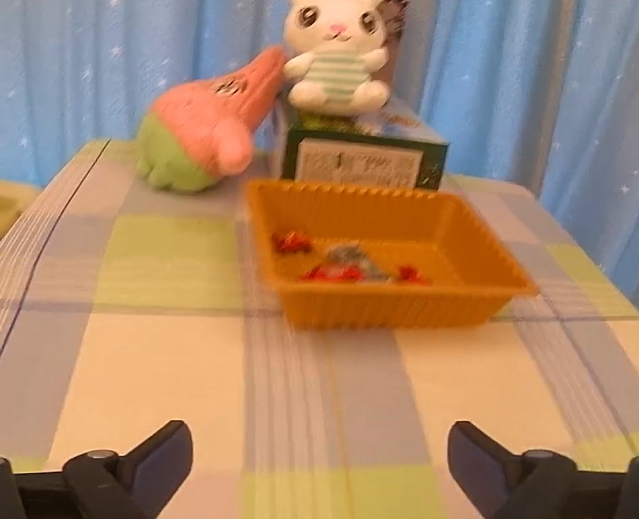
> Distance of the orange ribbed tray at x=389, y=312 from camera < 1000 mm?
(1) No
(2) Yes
2
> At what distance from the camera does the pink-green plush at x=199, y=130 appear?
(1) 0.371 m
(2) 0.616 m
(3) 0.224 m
2
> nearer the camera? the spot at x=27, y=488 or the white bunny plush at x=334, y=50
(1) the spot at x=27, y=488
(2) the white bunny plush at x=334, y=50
1
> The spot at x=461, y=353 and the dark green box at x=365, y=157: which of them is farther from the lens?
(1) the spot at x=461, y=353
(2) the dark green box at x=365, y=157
2
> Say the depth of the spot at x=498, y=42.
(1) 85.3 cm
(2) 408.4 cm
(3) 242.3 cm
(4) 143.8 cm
1
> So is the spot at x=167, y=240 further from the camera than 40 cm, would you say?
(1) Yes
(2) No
1
